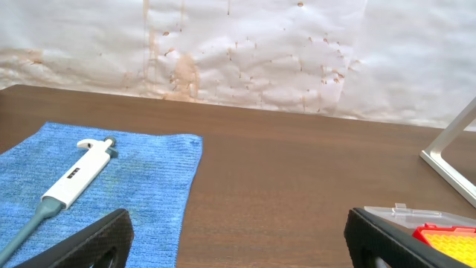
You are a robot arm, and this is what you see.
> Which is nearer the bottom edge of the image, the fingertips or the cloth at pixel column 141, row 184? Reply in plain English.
The fingertips are nearer the bottom of the image than the cloth at pixel column 141, row 184.
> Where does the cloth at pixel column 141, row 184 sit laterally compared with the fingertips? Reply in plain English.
Best guess: 142 millimetres left.
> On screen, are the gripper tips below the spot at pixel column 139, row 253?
No.
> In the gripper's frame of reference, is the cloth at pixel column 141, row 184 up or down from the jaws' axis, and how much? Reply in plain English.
It's 142 millimetres down.
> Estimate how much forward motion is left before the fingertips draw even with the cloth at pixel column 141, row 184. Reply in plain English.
195 millimetres or so.
